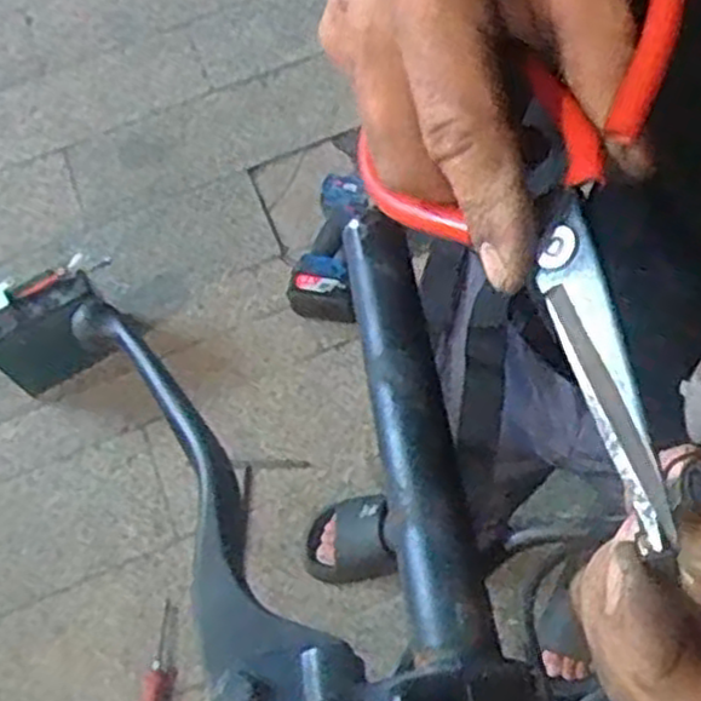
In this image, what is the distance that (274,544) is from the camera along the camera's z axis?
3.996ft

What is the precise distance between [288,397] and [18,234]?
523mm

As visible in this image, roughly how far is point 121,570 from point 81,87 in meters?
0.877

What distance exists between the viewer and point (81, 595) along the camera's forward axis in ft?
3.957

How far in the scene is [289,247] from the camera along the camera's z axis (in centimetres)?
142.1

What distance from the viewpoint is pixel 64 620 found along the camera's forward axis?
3.916 ft

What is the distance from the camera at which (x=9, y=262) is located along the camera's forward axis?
140.8cm

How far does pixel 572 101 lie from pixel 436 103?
0.136ft

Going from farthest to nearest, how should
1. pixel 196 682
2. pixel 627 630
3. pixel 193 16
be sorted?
pixel 193 16, pixel 196 682, pixel 627 630

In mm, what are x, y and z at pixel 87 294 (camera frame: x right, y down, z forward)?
(-372, -79, 1281)

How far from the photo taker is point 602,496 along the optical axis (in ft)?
1.706

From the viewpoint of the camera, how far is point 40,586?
1215mm

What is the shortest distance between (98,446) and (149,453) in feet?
0.252

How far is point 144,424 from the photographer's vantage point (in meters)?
1.299

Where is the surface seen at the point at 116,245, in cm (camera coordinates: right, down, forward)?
(-37.3, -16.9, 144.0)

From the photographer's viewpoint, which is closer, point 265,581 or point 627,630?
point 627,630

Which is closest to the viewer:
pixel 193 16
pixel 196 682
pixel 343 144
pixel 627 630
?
pixel 627 630

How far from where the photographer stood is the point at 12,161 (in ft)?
4.975

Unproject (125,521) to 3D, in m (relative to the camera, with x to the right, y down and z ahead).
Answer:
(-0.311, 0.237, 1.242)

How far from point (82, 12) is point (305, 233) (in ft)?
2.265

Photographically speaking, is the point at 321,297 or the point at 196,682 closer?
the point at 196,682

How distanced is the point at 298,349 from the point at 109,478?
32.9cm

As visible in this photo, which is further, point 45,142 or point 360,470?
point 45,142
